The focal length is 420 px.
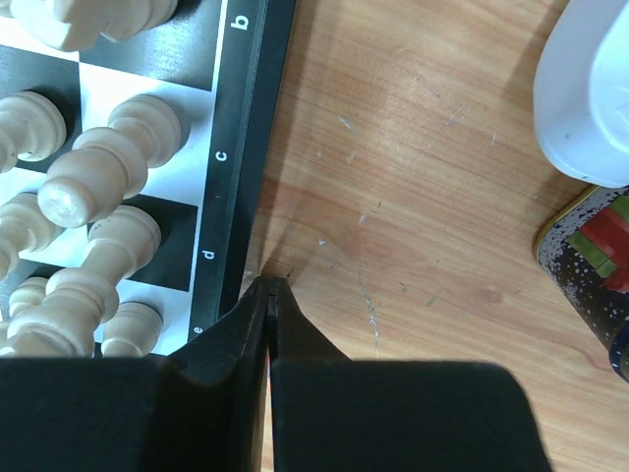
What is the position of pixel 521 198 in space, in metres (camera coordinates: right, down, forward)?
(0.062, -0.011, 0.132)

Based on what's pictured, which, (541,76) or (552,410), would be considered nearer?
(541,76)

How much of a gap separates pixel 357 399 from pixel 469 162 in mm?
108

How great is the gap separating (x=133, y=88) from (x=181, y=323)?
0.264ft

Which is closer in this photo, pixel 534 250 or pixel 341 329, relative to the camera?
pixel 534 250

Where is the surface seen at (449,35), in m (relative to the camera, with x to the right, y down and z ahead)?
(0.034, -0.050, 0.107)

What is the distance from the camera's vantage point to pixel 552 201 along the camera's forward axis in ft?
0.434

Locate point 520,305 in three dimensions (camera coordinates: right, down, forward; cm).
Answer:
(7.3, 2.5, 15.4)

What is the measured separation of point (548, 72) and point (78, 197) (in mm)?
112

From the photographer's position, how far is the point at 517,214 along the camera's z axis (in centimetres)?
13.5

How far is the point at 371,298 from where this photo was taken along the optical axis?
15.3 centimetres

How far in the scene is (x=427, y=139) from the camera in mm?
122

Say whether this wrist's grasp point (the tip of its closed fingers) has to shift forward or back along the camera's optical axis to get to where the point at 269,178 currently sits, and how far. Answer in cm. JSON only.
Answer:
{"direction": "back", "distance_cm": 2.0}

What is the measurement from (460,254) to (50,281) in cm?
12.7

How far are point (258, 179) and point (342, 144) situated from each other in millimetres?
26

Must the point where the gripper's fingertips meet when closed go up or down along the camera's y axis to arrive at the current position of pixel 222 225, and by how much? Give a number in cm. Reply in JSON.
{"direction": "up", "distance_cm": 2.2}

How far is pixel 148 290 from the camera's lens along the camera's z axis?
0.142 meters

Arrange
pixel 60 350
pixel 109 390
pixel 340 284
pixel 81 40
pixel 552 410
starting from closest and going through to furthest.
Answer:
pixel 109 390
pixel 81 40
pixel 60 350
pixel 340 284
pixel 552 410

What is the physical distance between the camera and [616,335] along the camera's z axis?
102mm

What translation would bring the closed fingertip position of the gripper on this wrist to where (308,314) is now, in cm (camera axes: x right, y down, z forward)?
(1.3, 1.0, 0.9)

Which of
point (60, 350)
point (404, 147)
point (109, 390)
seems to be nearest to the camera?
point (109, 390)

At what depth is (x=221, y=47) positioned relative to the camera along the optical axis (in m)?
0.107

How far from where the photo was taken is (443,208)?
0.134 m

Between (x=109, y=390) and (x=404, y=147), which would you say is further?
(x=404, y=147)

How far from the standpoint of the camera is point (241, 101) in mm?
113

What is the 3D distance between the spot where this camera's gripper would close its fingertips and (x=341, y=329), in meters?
0.033

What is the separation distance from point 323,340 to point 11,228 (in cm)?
9.6
